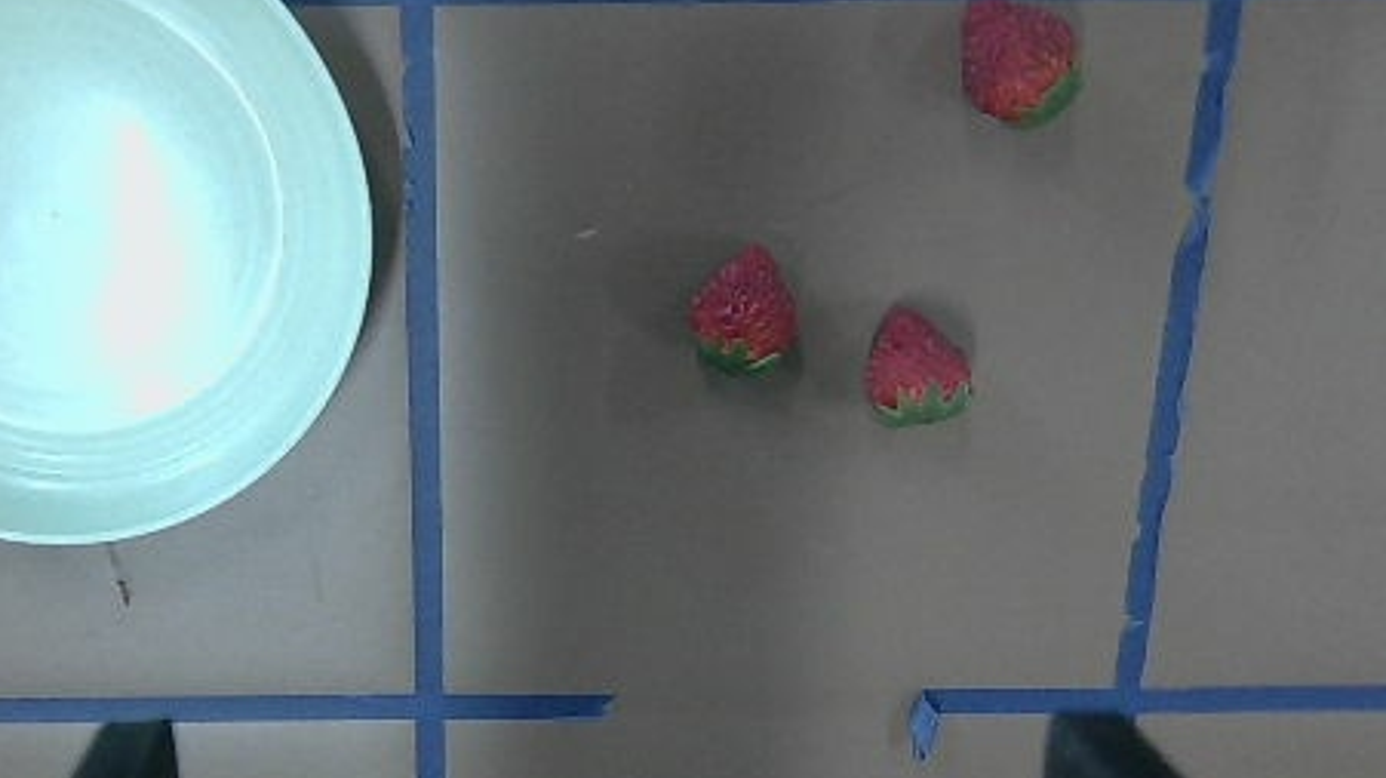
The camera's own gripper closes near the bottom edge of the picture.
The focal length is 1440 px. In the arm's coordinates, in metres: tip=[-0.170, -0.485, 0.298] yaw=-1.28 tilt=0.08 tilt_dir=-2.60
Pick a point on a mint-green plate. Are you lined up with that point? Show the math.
Mint-green plate: at (26, 167)
Going straight down, the gripper lands at: (543, 261)
Offset right in the picture: about -0.155 m
Offset up in the picture: about 0.033 m
Picture right, in the arm's axes = (cos(yaw), sin(yaw)) = (cos(-1.28), sin(-1.28)) = (0.287, -0.958)
Picture up, in the arm's axes = (-sin(yaw), cos(yaw)) = (0.958, 0.287)
Move = offset right * picture right + offset up * picture up = -0.155 * (0.287, -0.958) + 0.033 * (0.958, 0.287) = (-0.013, 0.158) m
Target = tip + move = (-0.170, -0.485) + (-0.013, 0.158) = (-0.183, -0.327) m
Distance to move = sqrt((-0.013)^2 + 0.158^2) = 0.159 m
Lined up (within 0.02 m)? 0.159 >= 0.02, so no
